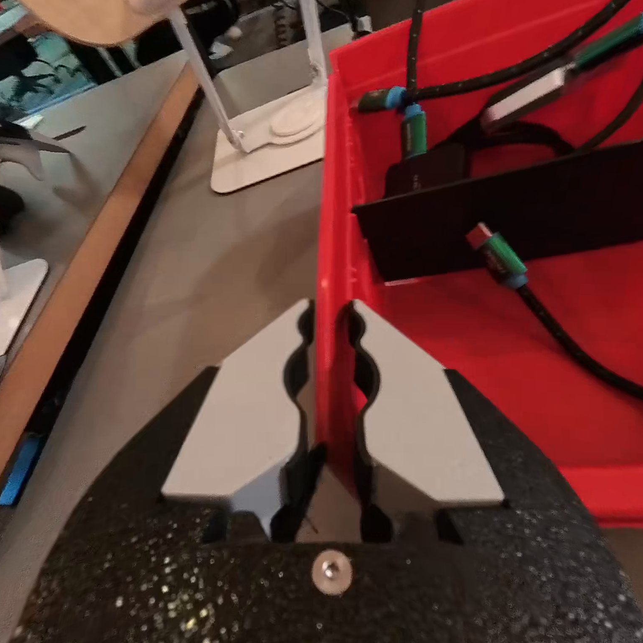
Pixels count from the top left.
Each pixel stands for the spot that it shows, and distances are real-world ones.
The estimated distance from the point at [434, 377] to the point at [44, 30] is 89 inches.
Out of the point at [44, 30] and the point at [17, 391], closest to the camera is the point at [17, 391].
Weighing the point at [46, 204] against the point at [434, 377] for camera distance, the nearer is the point at [434, 377].
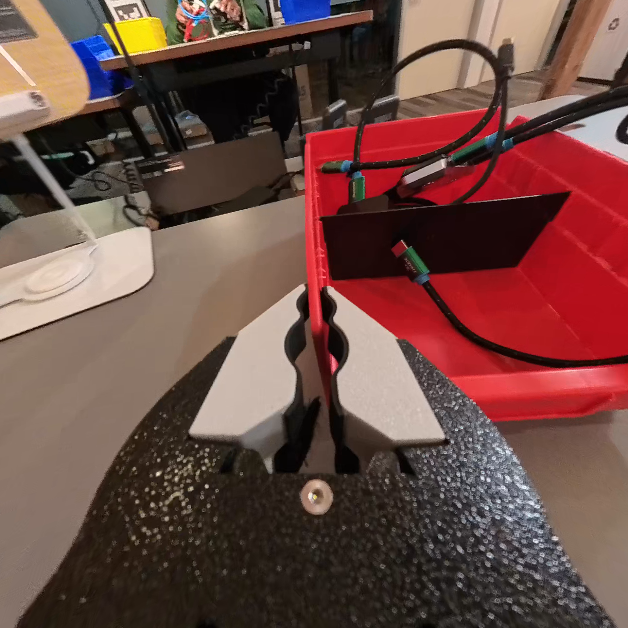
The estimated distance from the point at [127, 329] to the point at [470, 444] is 12 inches.
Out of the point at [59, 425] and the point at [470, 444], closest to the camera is the point at [470, 444].
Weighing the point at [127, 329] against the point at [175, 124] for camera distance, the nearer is the point at [127, 329].
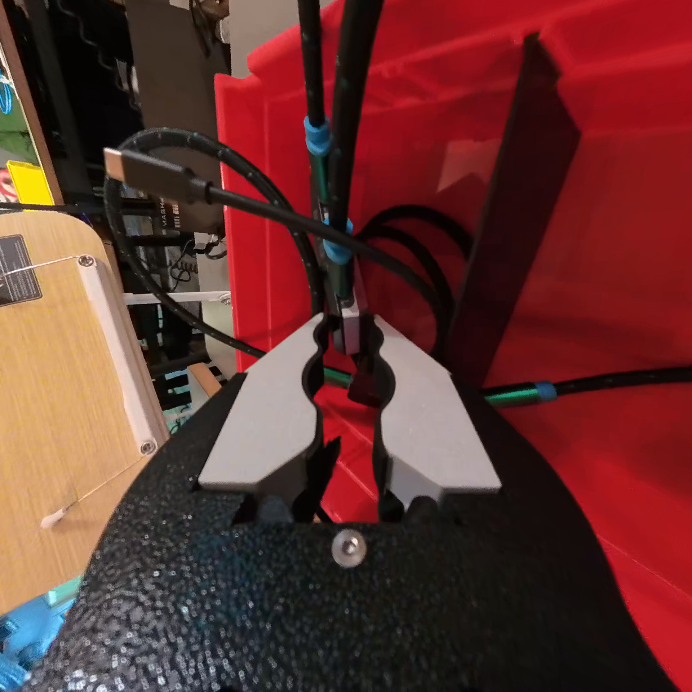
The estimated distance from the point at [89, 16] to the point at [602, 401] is 85 inches.
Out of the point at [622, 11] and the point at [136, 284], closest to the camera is the point at [622, 11].
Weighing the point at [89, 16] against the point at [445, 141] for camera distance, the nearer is the point at [445, 141].
